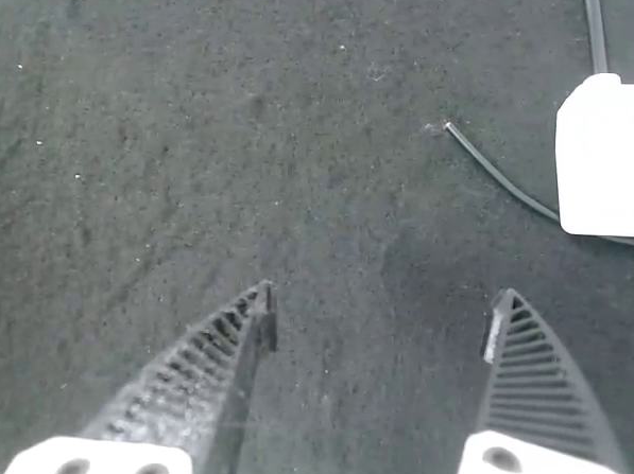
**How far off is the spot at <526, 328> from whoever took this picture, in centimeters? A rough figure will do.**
12 centimeters.

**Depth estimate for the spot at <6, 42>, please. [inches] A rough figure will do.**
9 inches.

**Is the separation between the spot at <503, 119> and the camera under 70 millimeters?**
Nope.

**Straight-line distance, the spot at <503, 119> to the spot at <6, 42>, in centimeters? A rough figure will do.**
22 centimeters.

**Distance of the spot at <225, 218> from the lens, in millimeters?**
189 millimeters.

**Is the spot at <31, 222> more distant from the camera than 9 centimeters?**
Yep.

